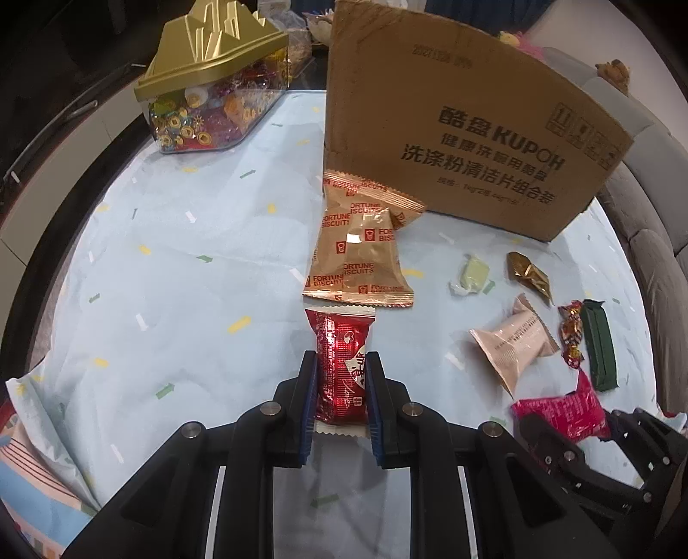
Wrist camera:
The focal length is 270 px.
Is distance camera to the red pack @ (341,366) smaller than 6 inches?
yes
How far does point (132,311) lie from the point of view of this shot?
5.7 inches
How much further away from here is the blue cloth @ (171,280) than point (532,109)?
2.4 inches
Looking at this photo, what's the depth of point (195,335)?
5.7 inches
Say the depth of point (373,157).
6.3 inches
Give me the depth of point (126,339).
5.4 inches
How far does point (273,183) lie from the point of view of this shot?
8.1 inches
